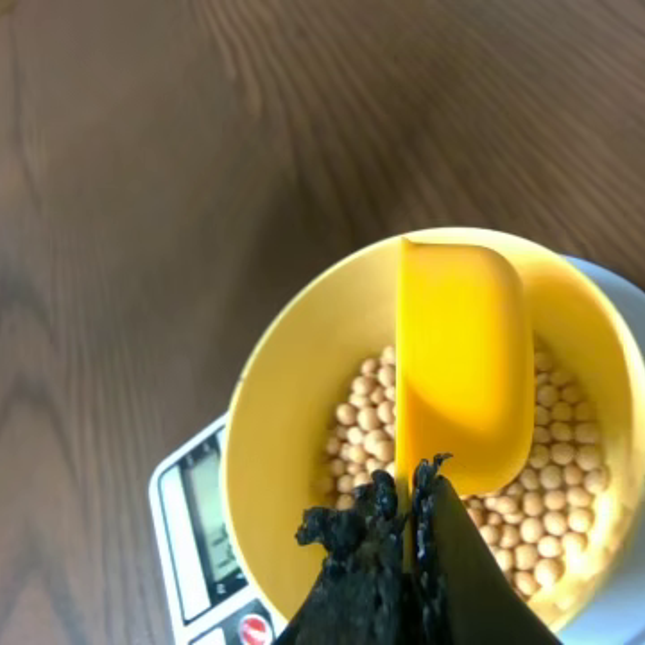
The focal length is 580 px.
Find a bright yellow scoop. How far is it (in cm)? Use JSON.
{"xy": [461, 359], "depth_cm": 12.8}
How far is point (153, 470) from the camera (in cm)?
28.9
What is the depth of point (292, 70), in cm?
40.1
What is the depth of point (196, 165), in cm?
39.4
